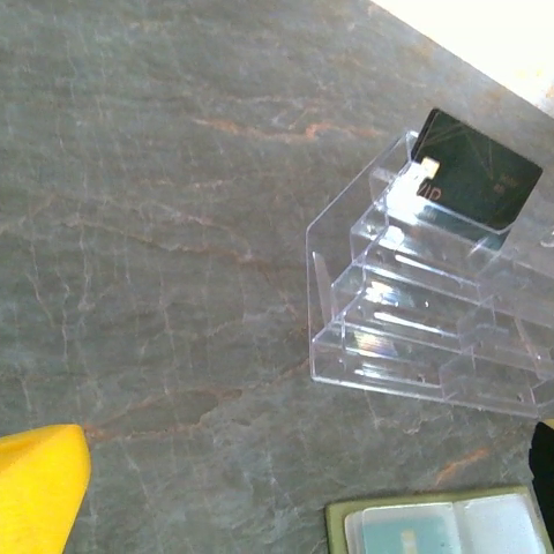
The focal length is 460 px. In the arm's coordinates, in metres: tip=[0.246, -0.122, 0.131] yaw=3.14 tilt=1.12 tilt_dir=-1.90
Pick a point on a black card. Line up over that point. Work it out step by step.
Black card: pixel (477, 182)
Where the gripper would land: (143, 505)
Offset right in the image ≈ 0.128 m
Offset up in the image ≈ 0.158 m
Image right, in the arm's axes = (cos(yaw), sin(yaw)) = (cos(3.14), sin(3.14)) = (-1.000, 0.002)
Image up, in the arm's axes = (-sin(yaw), cos(yaw)) = (-0.002, -1.000)
Move = offset right × image right + offset up × image up = 0.128 × (-1.000, 0.002) + 0.158 × (-0.002, -1.000) = (-0.128, -0.158) m
Target = tip + move = (0.246, -0.122) + (-0.128, -0.158) = (0.118, -0.280) m
Length of the move = √((-0.128)² + (-0.158)²) = 0.203 m
Already lined up (within 0.02 m)? 0.203 ≥ 0.02, so no
